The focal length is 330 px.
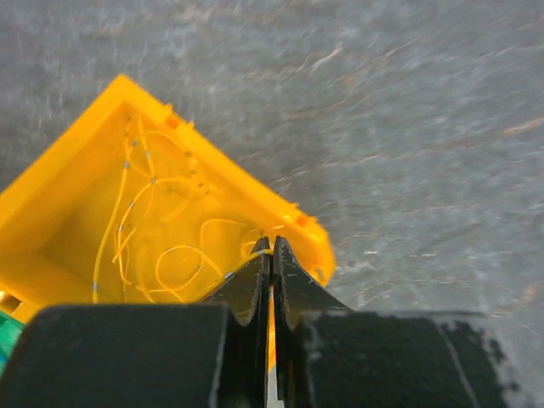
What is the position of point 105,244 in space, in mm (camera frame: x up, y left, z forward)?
(-27, 117, 227)

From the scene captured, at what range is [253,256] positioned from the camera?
0.121 meters

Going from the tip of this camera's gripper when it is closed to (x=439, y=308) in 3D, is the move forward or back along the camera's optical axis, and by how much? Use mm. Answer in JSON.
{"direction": "back", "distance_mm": 115}

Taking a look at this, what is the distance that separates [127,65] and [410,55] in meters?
0.251

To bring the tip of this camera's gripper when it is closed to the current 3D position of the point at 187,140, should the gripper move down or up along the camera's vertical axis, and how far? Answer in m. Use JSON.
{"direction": "up", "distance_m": 0.053}

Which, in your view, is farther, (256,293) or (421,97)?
(421,97)

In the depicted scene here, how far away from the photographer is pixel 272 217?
19.3 cm

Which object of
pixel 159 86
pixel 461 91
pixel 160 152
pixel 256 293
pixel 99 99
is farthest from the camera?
pixel 461 91

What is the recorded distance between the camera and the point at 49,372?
0.098 ft

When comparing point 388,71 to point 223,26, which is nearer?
point 223,26

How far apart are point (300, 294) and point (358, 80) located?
10.22 inches

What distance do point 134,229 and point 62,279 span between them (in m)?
0.054

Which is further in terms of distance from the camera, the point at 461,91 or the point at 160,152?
the point at 461,91

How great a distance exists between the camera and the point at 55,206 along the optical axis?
0.591 ft

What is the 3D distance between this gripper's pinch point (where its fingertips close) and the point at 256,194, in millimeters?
43

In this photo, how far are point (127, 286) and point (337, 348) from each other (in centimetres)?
22.9

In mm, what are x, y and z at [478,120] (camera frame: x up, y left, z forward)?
(86, -203, 335)

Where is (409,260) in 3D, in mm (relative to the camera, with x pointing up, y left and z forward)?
(-50, -118, 298)

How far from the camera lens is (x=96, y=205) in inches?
8.86

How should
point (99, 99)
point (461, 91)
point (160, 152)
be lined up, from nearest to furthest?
point (99, 99) < point (160, 152) < point (461, 91)

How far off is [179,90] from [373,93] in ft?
0.555

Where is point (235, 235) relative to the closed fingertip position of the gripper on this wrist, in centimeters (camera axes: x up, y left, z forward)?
(-0.3, 2.9, 10.4)

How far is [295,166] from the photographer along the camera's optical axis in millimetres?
274

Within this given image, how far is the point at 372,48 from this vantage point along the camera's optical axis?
0.305 metres

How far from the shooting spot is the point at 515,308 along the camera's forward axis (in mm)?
330

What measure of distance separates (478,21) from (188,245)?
0.368m

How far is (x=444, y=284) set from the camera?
0.307m
